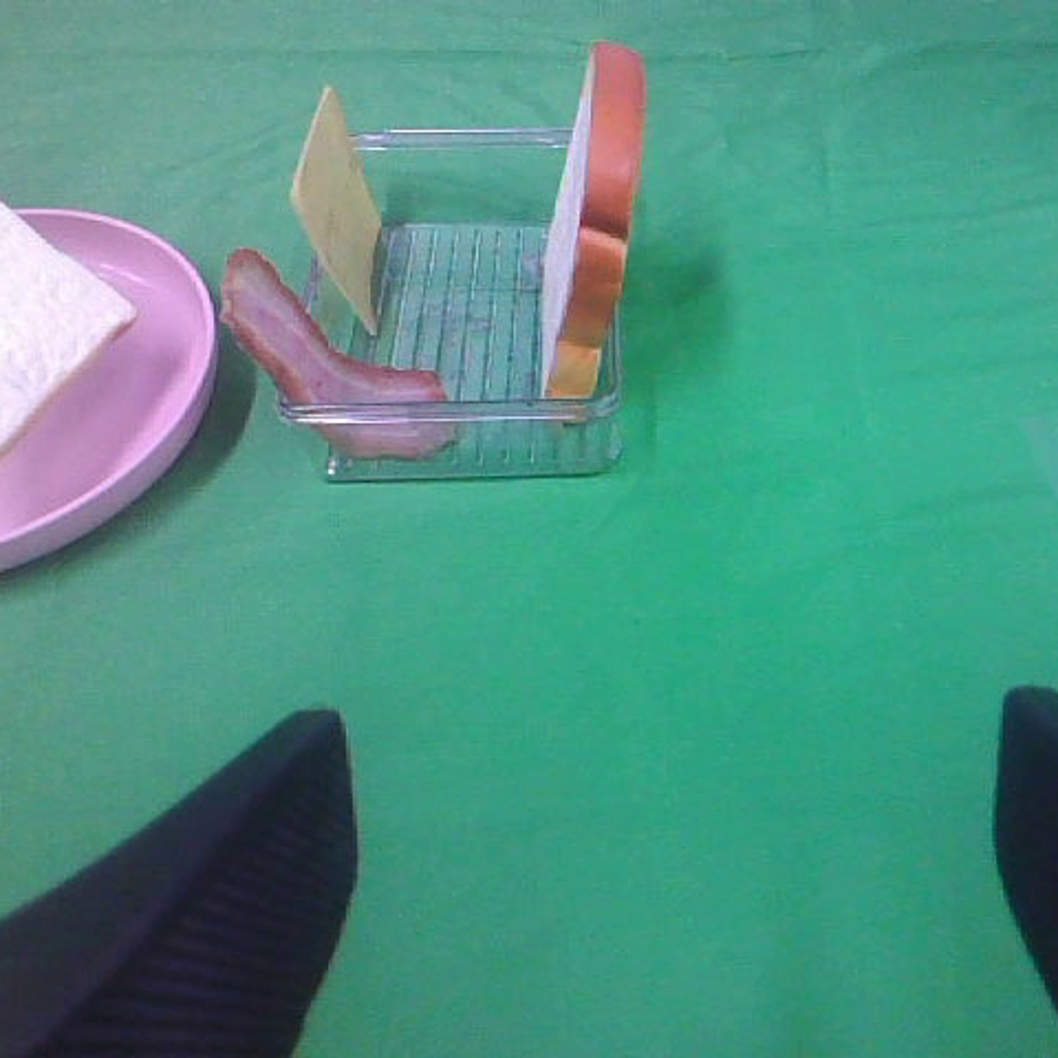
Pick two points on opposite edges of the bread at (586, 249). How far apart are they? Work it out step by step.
Physical span: about 13.9 cm
Opposite edges: (563, 395), (619, 47)
Span in the image = sqrt((619 - 563)^2 + (395 - 47)^2) = 352 px
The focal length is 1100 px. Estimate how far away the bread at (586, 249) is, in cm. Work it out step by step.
Depth = focal length * physical span / span in the image = 1100 * 13.9 / 352 = 43.4 cm
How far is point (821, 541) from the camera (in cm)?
44.5
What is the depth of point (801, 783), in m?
0.379
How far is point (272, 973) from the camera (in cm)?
9.7
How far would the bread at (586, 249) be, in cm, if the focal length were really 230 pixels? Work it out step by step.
Depth = focal length * physical span / span in the image = 230 * 13.9 / 352 = 9.1 cm
